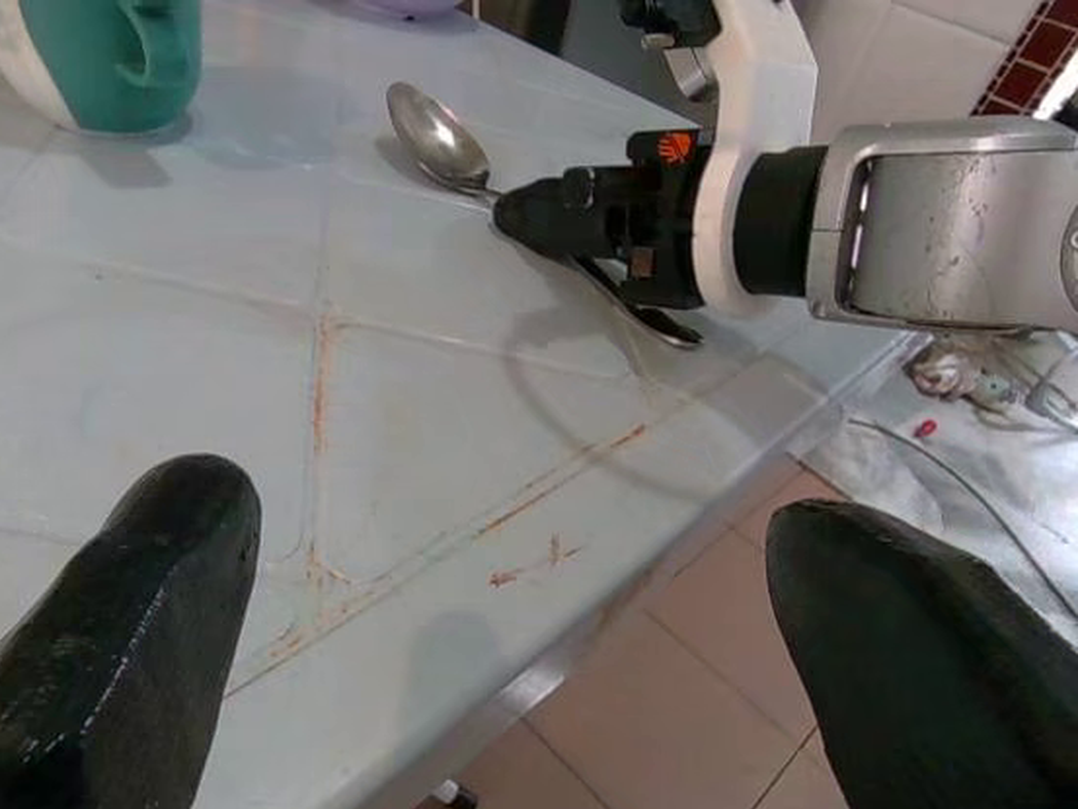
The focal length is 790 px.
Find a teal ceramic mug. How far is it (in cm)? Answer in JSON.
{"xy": [106, 67], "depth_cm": 27.8}
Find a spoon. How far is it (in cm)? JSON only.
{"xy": [443, 147], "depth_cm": 33.5}
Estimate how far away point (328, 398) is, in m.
0.223
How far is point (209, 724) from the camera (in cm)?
8.4
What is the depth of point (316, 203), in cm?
30.7
